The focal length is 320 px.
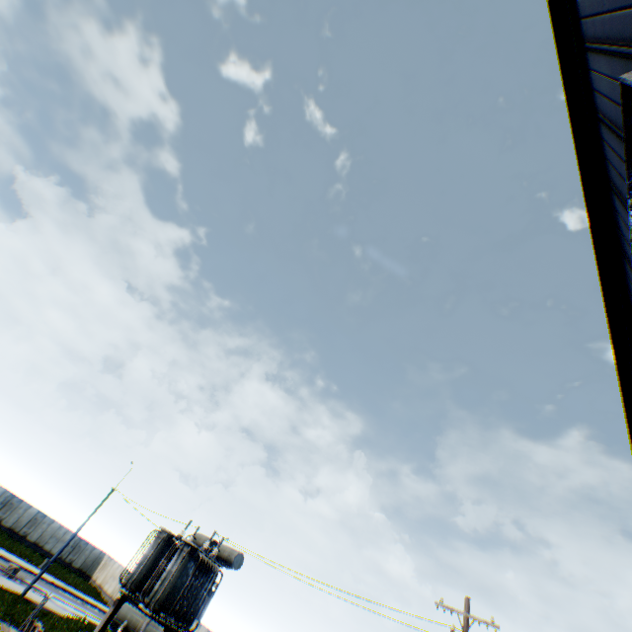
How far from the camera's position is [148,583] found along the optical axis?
14.9 m

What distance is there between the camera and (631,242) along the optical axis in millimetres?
4719

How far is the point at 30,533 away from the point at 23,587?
890 inches

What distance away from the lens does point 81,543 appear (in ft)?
145

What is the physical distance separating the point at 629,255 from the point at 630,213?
231cm

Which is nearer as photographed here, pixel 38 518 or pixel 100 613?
pixel 100 613

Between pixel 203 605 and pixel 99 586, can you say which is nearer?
pixel 203 605

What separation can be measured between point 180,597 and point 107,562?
144 feet

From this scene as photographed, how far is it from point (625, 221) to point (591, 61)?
10.7ft

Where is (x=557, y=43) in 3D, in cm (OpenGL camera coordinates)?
(556, 627, -728)

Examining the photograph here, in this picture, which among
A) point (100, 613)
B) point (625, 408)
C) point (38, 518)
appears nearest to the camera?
point (625, 408)

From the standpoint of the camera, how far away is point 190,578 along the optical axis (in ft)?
48.4

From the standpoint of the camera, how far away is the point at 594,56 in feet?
19.2

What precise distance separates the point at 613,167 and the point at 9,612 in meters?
33.0

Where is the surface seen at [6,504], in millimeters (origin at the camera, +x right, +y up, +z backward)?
(-38392, -23329, -39188)

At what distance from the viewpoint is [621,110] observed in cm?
395

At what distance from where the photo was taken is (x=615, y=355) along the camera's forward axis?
25.1 ft

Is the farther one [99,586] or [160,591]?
[99,586]

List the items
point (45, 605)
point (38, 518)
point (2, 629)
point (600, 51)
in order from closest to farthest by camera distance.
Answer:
point (600, 51) → point (2, 629) → point (45, 605) → point (38, 518)

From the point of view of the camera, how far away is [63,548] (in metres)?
24.2

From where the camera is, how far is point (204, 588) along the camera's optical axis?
1577cm

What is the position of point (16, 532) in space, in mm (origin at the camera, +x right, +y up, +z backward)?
(-37434, -27073, -39469)

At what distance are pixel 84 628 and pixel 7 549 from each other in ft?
65.1
